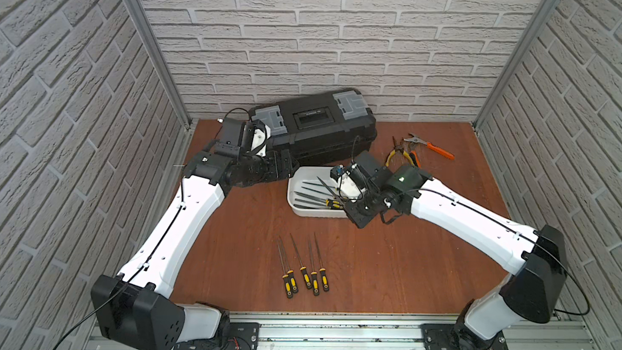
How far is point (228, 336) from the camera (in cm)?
70.2
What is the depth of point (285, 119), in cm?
99.4
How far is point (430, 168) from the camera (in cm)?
109.3
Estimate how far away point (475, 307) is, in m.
0.627
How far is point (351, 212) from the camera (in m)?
0.697
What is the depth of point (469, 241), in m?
0.495
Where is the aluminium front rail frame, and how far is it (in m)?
(393, 339), 0.771 m
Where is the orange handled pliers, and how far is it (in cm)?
(412, 140), 116.1 cm
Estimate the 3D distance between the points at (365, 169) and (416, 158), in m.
0.564
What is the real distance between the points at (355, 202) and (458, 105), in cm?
75.5
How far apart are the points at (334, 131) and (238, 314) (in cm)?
58.6
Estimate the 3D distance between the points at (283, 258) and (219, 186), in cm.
45.1
